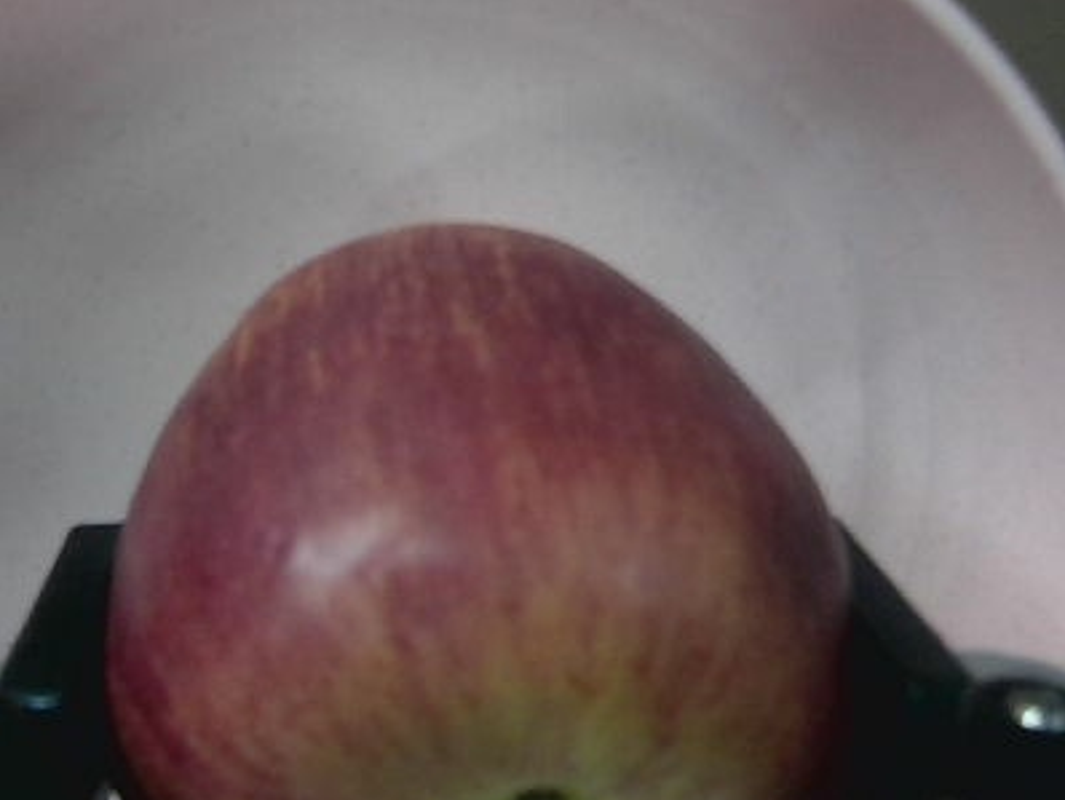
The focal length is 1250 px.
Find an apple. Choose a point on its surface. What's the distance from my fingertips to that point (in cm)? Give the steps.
Where the fingertips would meet: pixel (451, 574), depth ≈ 15.9 cm
Apple: pixel (480, 611), depth ≈ 9.6 cm
Ahead = object depth − fingertip depth = 9.6 − 15.9 = -6.3 cm
Right of the fingertips ≈ -0.2 cm
Down from the fingertips ≈ -1.2 cm
Total distance = √(ahead² + right² + down²) = √((-6.3)² + (-0.2)² + (-1.2)²) = 6.4 cm
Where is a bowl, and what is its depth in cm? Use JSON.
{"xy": [242, 33], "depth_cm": 16.2}
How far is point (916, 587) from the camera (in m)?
0.182
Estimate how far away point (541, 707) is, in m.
0.096
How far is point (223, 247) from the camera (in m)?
0.176
